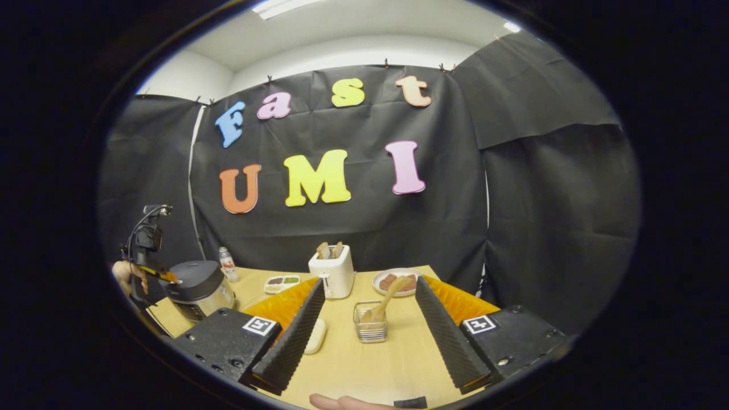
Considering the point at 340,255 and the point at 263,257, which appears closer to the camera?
the point at 340,255

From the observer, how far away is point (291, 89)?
0.88 meters

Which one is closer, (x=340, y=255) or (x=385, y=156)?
(x=340, y=255)

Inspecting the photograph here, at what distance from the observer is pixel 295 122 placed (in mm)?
894

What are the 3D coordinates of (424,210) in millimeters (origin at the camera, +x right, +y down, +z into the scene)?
(290, 9, 868)

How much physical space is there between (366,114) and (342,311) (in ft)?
3.49

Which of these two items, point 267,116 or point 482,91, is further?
point 267,116

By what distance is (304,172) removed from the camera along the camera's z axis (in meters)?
0.91

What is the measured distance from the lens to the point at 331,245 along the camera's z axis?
890mm

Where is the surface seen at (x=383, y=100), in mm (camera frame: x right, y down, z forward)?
(103, -724, 893)

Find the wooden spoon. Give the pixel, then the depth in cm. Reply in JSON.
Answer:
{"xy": [389, 295], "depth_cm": 36.4}

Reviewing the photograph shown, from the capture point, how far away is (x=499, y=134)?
652 mm

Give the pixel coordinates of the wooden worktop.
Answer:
[393, 353]

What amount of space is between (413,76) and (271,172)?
3.774 feet

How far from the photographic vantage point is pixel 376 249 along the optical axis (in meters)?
0.88

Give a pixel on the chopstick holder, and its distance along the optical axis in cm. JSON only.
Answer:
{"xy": [370, 328], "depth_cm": 31.2}

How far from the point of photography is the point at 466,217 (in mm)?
852

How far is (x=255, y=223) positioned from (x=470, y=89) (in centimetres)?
157.5

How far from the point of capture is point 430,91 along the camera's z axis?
878 mm

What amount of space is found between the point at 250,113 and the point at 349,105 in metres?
0.65
